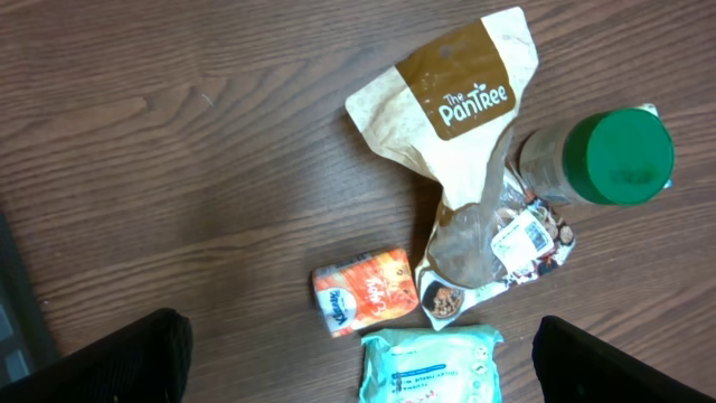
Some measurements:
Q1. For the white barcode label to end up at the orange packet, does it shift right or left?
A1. left

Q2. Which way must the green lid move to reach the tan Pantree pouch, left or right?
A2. left

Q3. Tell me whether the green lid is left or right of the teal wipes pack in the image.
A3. right

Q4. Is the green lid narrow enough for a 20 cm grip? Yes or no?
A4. yes

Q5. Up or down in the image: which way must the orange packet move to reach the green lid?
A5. up

